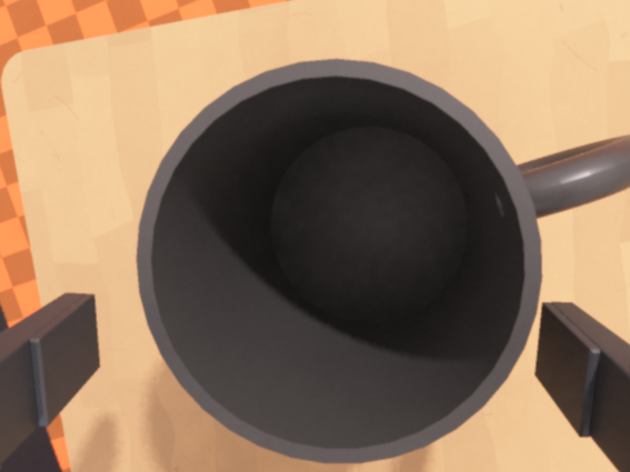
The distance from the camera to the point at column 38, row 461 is 716 mm.
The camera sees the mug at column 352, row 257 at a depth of 213 mm.
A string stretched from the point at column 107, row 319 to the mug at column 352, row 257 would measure 99 mm.
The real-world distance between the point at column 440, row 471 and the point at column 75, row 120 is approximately 188 mm.
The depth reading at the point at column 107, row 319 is 234 mm.
